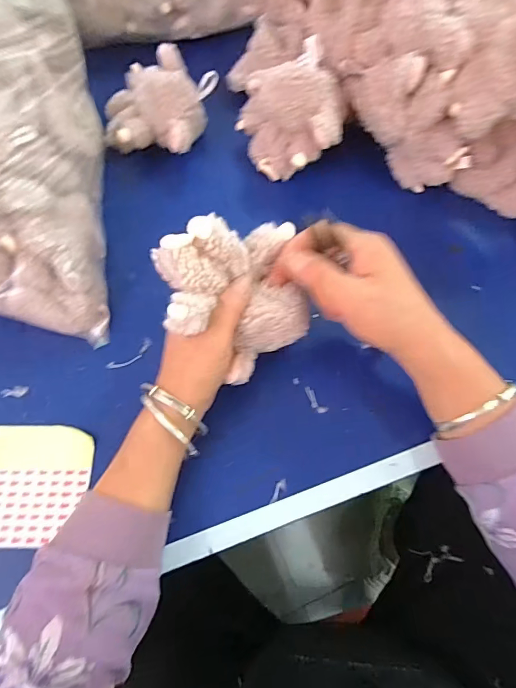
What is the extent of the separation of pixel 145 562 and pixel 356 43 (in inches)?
19.49

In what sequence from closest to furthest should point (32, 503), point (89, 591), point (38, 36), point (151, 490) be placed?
point (89, 591), point (151, 490), point (32, 503), point (38, 36)

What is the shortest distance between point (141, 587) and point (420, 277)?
41.6 centimetres

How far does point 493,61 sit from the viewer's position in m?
0.323

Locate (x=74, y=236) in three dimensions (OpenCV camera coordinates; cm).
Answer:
(-16.9, -9.9, 37.8)

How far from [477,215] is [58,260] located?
42.4 centimetres

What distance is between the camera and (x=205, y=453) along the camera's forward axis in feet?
1.179

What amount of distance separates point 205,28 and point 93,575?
62.1 cm

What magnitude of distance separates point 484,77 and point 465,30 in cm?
3.9

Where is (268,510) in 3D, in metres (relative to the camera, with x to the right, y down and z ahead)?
(0.009, 0.149, 0.367)

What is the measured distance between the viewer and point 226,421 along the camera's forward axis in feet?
1.216

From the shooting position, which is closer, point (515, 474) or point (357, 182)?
point (515, 474)

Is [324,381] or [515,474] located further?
[324,381]

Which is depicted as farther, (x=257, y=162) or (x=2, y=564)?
(x=257, y=162)

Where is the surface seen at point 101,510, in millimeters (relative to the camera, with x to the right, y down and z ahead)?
(-112, 119, 294)

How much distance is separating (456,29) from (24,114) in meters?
0.367

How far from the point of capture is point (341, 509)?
0.823 m

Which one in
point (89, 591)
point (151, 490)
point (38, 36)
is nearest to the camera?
point (89, 591)

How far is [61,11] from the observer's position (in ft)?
1.407

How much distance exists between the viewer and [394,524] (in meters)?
0.667

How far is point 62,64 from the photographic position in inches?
16.68

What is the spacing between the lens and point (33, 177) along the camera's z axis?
0.358m

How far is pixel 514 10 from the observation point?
0.307 meters
